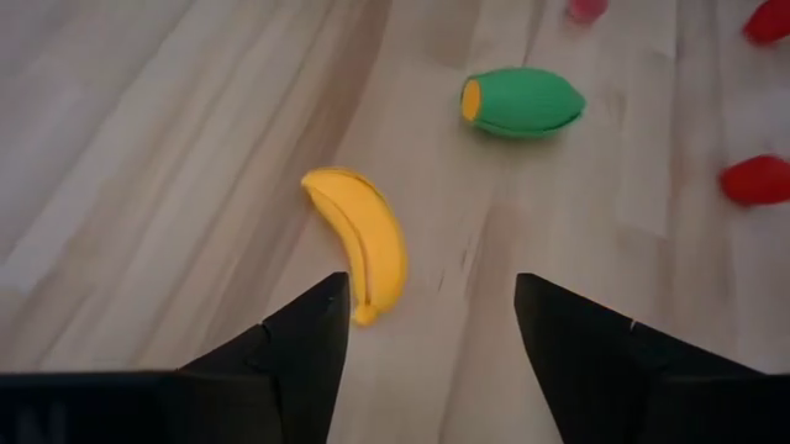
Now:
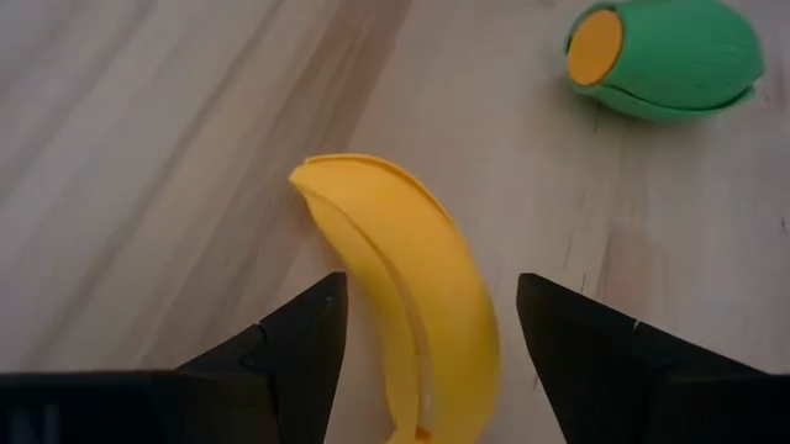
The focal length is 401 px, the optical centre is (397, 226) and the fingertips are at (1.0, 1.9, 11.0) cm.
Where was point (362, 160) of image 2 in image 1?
[339, 175]
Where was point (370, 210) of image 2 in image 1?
[348, 202]
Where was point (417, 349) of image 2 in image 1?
[366, 272]
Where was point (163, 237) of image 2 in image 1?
[233, 225]
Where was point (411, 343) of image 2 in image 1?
[363, 269]
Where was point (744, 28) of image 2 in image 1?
[563, 84]
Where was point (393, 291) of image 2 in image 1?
[354, 243]
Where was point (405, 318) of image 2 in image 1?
[361, 257]
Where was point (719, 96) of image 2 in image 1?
[552, 123]
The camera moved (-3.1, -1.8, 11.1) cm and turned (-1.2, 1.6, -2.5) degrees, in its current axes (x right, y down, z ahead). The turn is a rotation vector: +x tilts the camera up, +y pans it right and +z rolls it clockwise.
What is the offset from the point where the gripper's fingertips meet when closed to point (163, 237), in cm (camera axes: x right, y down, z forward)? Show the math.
Match in image 1: (233, 225)
Lens distortion: small
Corrected for the turn = (233, 225) rotated by (1.2, -1.6, 2.5) degrees = (220, 209)
Parallax in x = 220 - 163 = 57 px
Pixels from centre = 220 - 397 = -177 px
Depth = (focal length * move right - pixels from centre * move ahead) / parallax = (401 * (-3.1) - (-177) * 11.1) / 57 = (-1243.1 - (-1964.7)) / 57 = 721.6 / 57 = 12.7 cm
Right of the camera = (x - centre x) * depth / focal length = (163 - 397) * 12.7 / 401 = -7.4 cm
Down from the camera = (y - centre y) * depth / focal length = (237 - 226) * 12.7 / 401 = 0.3 cm
From the fingertips = (right, down, depth) - fingertips = (-7.4, 0.3, 12.7) - (1.0, 1.9, 11.0) = (-8.4, -1.6, 1.7) cm
Between the fingers? no
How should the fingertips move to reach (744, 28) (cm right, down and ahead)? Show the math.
Match in image 1: (563, 84)
Lens distortion: small
Corrected for the turn = (563, 84) rotated by (1.2, -1.6, 2.5) degrees = (557, 83)
Parallax in x = 557 - 744 = -187 px
Pixels from centre = 557 - 397 = 160 px
Depth = (focal length * move right - pixels from centre * move ahead) / parallax = (401 * (-3.1) - 160 * 11.1) / (-187) = (-1243.1 - 1776) / (-187) = -3019.1 / (-187) = 16.1 cm
Right of the camera: about 14.1 cm
Down from the camera: about -8.0 cm
From the fingertips = (right, down, depth) - fingertips = (14.1, -8.0, 16.1) - (1.0, 1.9, 11.0) = (13.1, -9.9, 5.1) cm
Between the fingers? no
